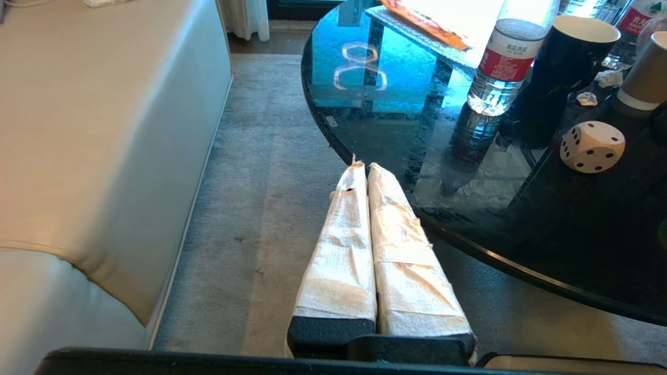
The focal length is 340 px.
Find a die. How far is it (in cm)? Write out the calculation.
Position in the image: (594, 141)
Opposite edges: (585, 173), (598, 121)
Apparent size = sqrt((598 - 585)^2 + (173 - 121)^2) = 54 px
Real size: about 6.6 cm
Distance = focal length * real size / apparent size = 340 * 6.6 / 54 = 41.6 cm
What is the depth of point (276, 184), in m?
0.97
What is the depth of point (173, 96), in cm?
59.7
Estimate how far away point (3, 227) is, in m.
0.37
